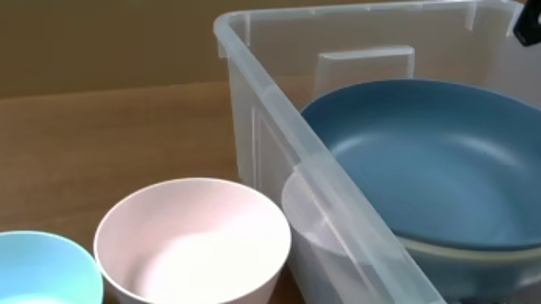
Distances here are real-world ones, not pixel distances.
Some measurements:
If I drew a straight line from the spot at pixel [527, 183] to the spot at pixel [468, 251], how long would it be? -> 13.5 cm
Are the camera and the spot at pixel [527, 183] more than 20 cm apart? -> Yes
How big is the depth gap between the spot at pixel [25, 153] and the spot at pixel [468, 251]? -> 20.2 cm
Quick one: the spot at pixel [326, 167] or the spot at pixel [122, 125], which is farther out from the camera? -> The spot at pixel [122, 125]
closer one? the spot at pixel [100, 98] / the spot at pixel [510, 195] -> The spot at pixel [510, 195]
